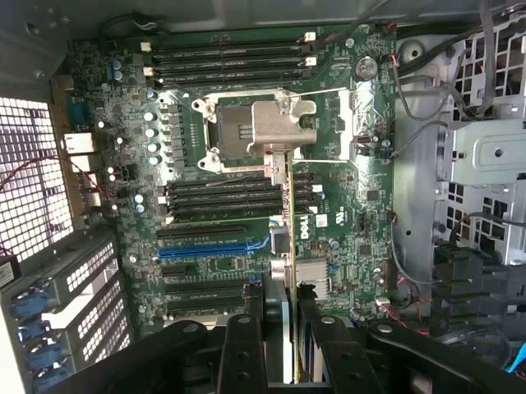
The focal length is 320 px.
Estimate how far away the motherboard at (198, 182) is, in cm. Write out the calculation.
Actual size ≈ 29.8 cm
Edges: (86, 189), (392, 172)
Size in pixels = sqrt((392 - 86)^2 + (189 - 172)^2) = 306 px
Depth = focal length * actual size / size in pixels = 320 * 29.8 / 306 = 31.2 cm
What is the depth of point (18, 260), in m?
0.22
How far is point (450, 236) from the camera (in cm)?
31.0
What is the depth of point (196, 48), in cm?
29.1
